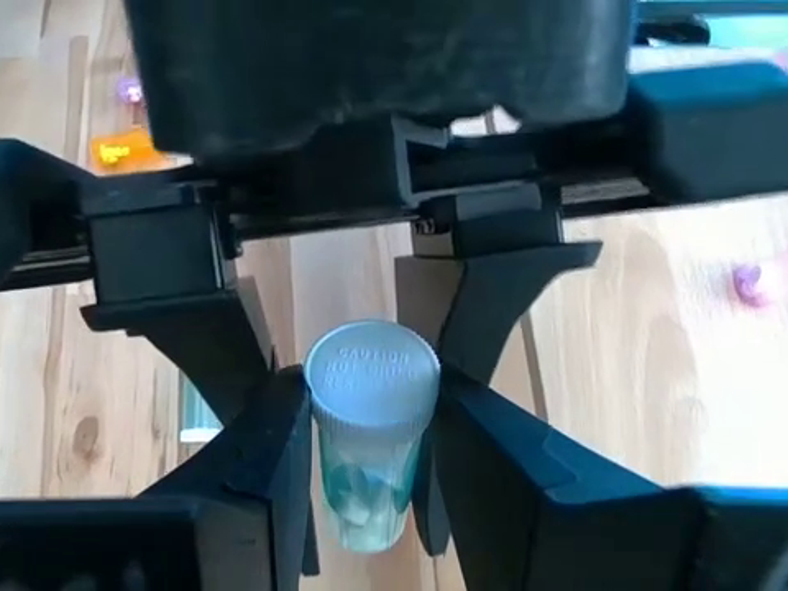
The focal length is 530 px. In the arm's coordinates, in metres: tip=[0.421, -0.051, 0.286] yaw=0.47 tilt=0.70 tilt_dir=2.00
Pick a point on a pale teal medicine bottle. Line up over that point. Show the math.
Pale teal medicine bottle: pixel (365, 468)
Where the gripper would land: (374, 386)
Offset right in the picture ≈ -0.003 m
Offset up in the picture ≈ -0.017 m
Picture right, in the arm's axes = (cos(yaw), sin(yaw)) = (cos(0.47), sin(0.47)) = (0.892, 0.453)
Picture up, in the arm's axes = (-sin(yaw), cos(yaw)) = (-0.453, 0.892)
Move = offset right × picture right + offset up × picture up = -0.003 × (0.892, 0.453) + (-0.017) × (-0.453, 0.892) = (0.005, -0.017) m
Target = tip + move = (0.421, -0.051) + (0.005, -0.017) = (0.426, -0.068) m
Length of the move = √(0.005² + (-0.017)²) = 0.018 m
Lined up before the move (within 0.02 m)? 0.018 < 0.02, so yes
